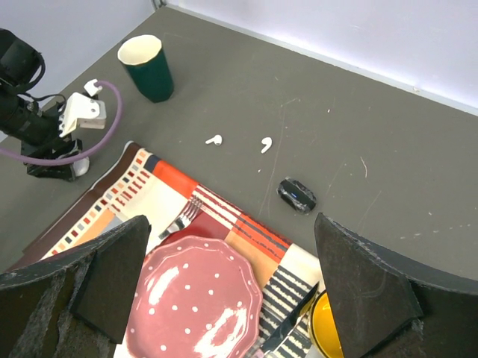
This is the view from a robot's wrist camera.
(1) Give the lateral move that would center the gripper on the pink plate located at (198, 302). I need it in inches. Reply in plain English.
Solution: With respect to the gripper tips, the lateral displacement of the pink plate is 2.1 in left.
(2) From the wrist camera, does the fork show up left or right of the gripper? Reply in plain English.
Solution: The fork lies to the gripper's left.
(3) Along the gripper's pointing direction, would the pink plate lie beyond a 5.3 in advance? (Y/N)
Solution: N.
(4) If the gripper moves 10 in in the direction it points, is it still short of the fork, or not? (Y/N)
Solution: N.
